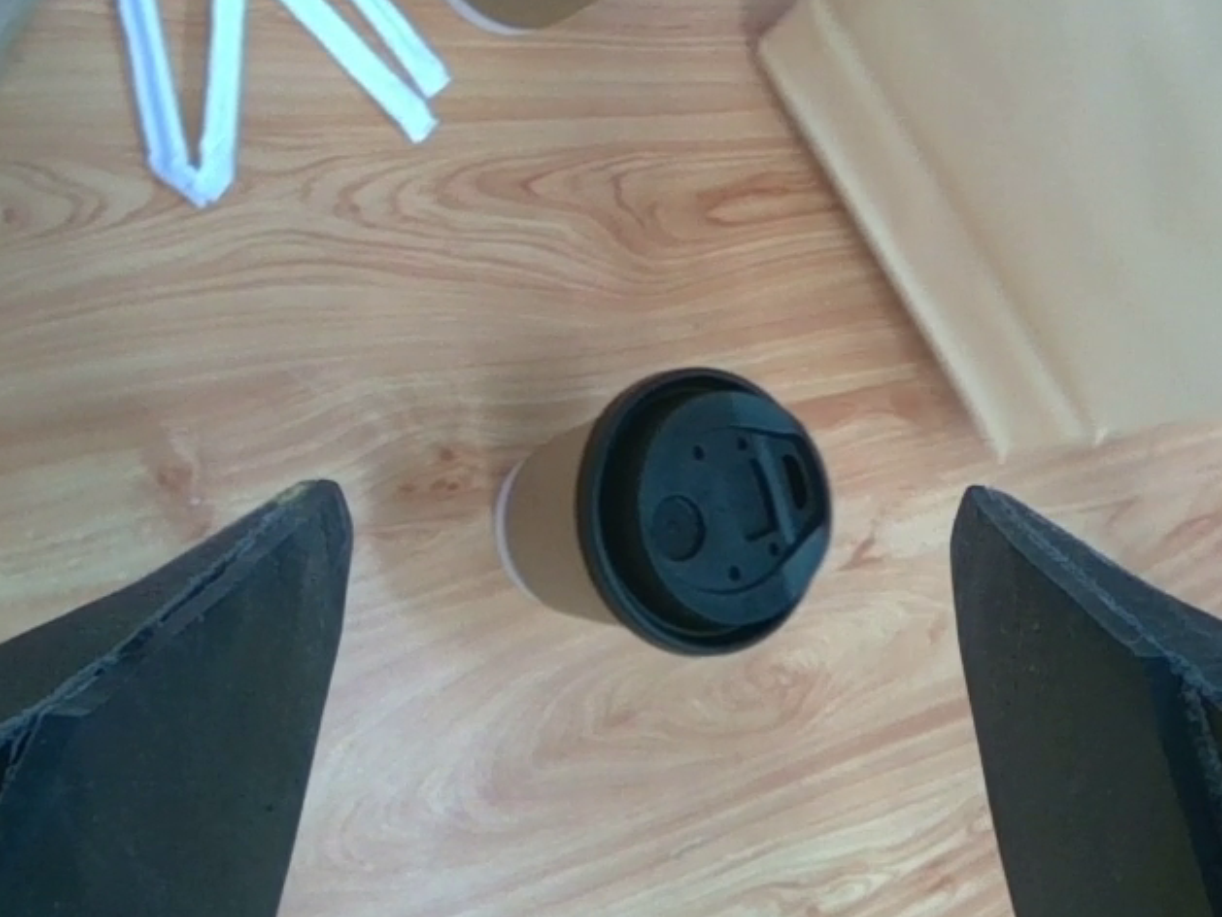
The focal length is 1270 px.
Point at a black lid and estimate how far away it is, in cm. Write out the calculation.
Position in the image: (702, 476)
Opposite edges: (705, 370), (705, 653)
Apparent span = 653 - 370 = 283 px
True span ≈ 8.7 cm
Depth = focal length · true span / apparent span = 1270 · 8.7 / 283 = 39.0 cm
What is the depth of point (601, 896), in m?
0.45
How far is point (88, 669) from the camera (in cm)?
8.9
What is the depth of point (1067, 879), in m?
0.11
